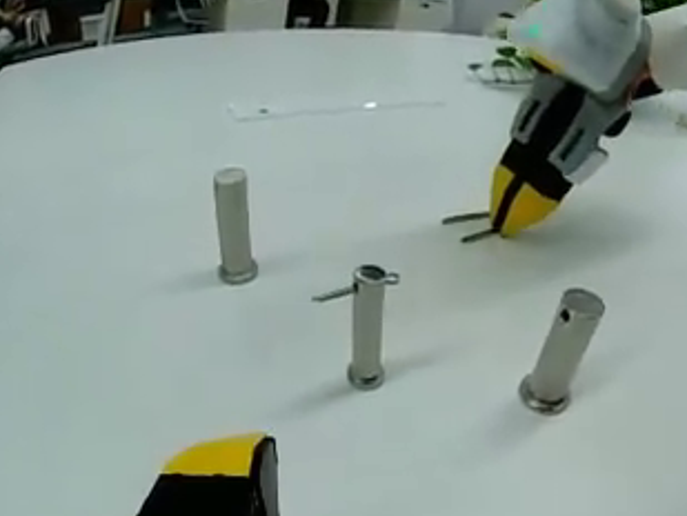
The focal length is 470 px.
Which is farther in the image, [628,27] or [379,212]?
[379,212]

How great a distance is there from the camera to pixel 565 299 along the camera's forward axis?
0.185 m

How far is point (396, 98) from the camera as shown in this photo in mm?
617

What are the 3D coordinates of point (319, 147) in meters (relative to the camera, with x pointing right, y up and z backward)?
(-0.028, 0.106, -0.459)

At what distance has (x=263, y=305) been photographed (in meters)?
0.270

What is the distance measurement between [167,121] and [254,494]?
0.496 m

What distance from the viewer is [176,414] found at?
0.206 meters

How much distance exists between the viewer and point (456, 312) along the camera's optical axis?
10.70 inches

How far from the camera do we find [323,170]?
0.420 metres

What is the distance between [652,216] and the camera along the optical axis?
0.390m

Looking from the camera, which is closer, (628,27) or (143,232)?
(628,27)

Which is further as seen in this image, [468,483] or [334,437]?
[334,437]

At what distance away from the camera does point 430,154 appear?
0.466 metres

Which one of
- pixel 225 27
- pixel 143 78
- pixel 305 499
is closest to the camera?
pixel 305 499

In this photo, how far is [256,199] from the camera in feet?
1.213

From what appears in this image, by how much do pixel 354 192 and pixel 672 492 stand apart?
0.313 meters

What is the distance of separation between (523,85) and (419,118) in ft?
1.207

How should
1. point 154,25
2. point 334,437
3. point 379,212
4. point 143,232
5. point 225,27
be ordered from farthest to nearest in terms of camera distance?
point 154,25 → point 225,27 → point 379,212 → point 143,232 → point 334,437

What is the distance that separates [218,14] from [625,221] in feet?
9.848

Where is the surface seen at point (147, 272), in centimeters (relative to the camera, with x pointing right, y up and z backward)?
(-13.0, -1.0, -28.9)

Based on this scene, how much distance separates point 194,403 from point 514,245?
247mm

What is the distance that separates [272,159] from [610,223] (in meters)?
0.318

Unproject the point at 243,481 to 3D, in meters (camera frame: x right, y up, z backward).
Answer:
(-0.026, -0.047, -0.095)
